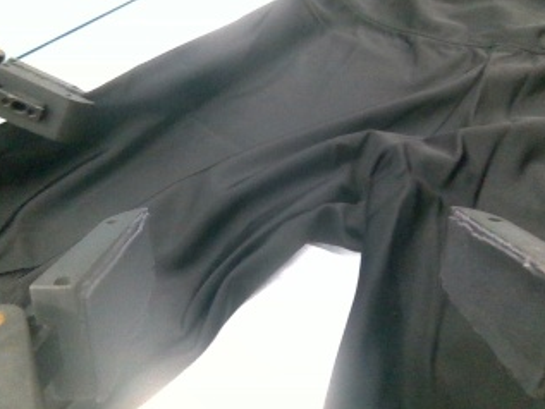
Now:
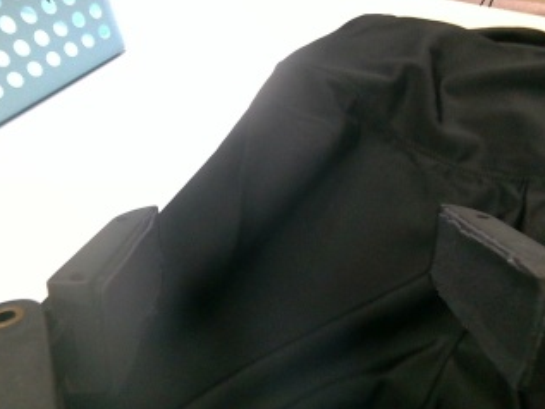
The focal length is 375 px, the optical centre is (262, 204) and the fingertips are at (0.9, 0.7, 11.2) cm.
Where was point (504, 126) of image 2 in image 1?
[484, 14]
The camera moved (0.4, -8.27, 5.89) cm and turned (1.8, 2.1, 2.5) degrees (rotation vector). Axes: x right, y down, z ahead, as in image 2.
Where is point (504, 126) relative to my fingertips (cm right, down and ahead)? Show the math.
In image 1: (484, 14)
Lens distortion: small
Without the rotation = (484, 14) rotated by (-1.8, -2.1, -2.5) degrees = (455, 23)
Parallax in y = 23 - 126 = -103 px
Pixels from centre = 23 - 204 = -181 px
Depth = (focal length * move down - pixels from centre * move ahead) / parallax = (375 * (-8.27) - (-181) * 5.89) / (-103) = (-3101.25 - (-1066.09)) / (-103) = -2035.16 / (-103) = 19.8 cm
Right of the camera = (x - centre x) * depth / focal length = (504 - 262) * 19.8 / 375 = 12.8 cm
Down from the camera = (y - centre y) * depth / focal length = (126 - 204) * 19.8 / 375 = -4.1 cm
From the fingertips = (right, down, depth) - fingertips = (12.8, -4.1, 19.8) - (0.9, 0.7, 11.2) = (11.9, -4.8, 8.6) cm
Would closing now pinch that exact spot? no
